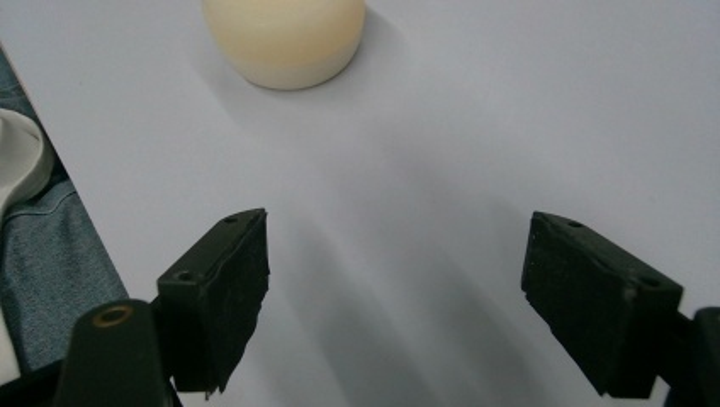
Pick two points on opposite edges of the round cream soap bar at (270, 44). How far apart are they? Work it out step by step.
Physical size ≈ 5.7 cm
Opposite edges: (218, 44), (357, 44)
Apparent size = 357 − 218 = 139 px
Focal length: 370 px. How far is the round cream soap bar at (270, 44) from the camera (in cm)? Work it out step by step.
Depth = focal length × physical size / apparent size = 370 × 5.7 / 139 = 15.2 cm
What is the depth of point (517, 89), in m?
0.154
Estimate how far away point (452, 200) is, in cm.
13.6
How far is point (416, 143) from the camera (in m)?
0.147
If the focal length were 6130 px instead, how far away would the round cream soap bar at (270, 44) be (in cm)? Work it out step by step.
Depth = focal length × physical size / apparent size = 6130 × 5.7 / 139 = 251.4 cm
